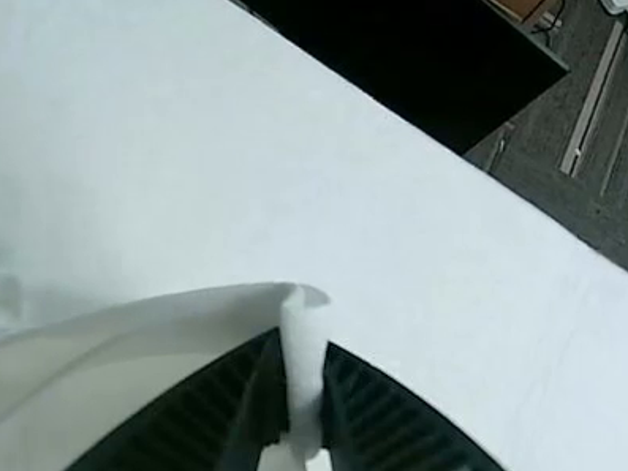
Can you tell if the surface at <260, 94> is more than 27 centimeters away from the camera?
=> Yes.
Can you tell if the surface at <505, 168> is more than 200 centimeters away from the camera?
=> No.
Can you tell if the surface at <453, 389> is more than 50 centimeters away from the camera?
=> No.
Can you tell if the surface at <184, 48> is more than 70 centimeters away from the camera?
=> No.
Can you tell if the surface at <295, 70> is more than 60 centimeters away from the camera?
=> No.
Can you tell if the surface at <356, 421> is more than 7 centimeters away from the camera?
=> Yes.
